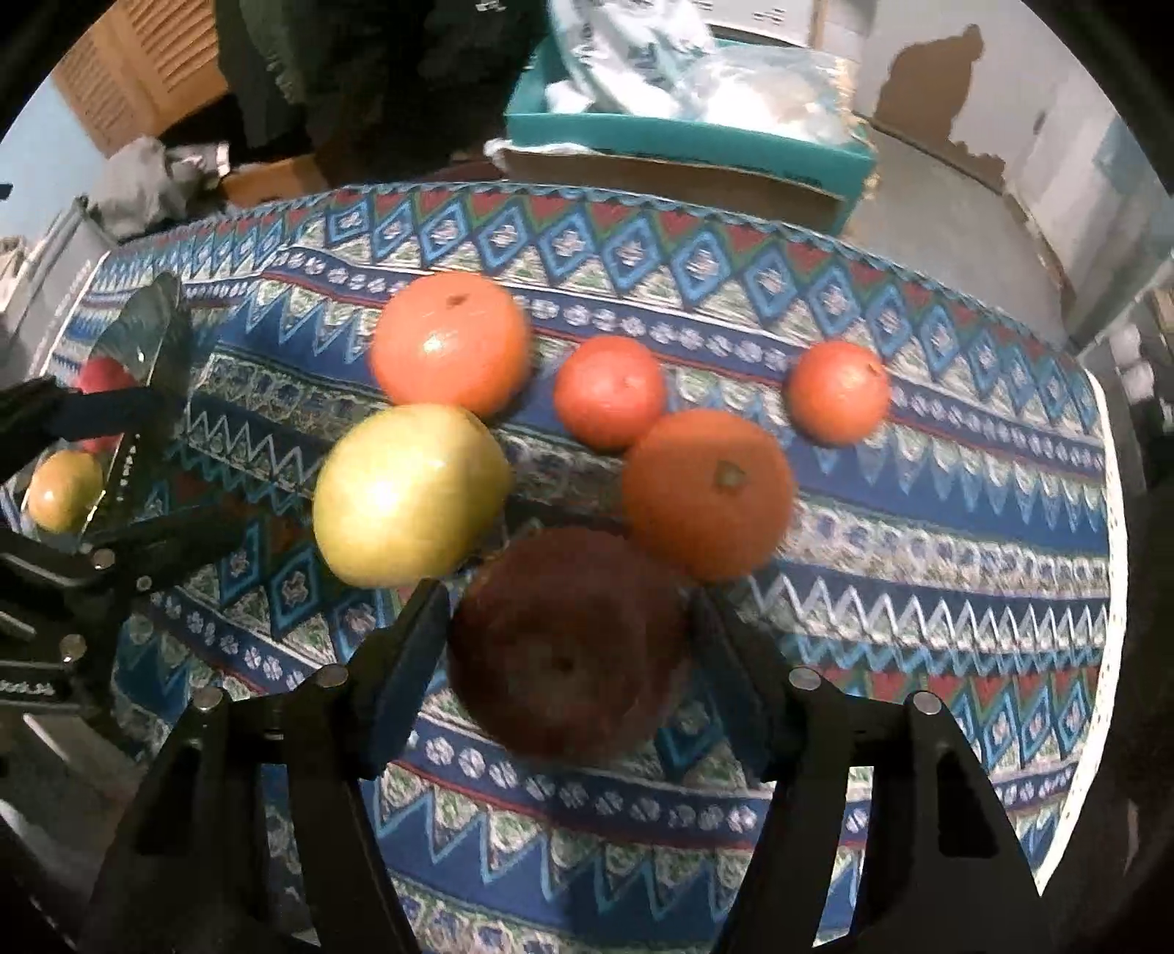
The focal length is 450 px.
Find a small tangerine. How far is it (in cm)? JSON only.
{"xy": [610, 393], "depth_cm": 16.1}
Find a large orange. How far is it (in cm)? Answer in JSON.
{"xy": [452, 342], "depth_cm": 15.7}
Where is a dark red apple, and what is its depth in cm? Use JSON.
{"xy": [566, 646], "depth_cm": 9.6}
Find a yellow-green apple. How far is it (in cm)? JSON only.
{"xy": [408, 496], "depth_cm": 13.1}
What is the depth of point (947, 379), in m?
0.179
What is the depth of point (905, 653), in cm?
15.1
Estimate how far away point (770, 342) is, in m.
0.198
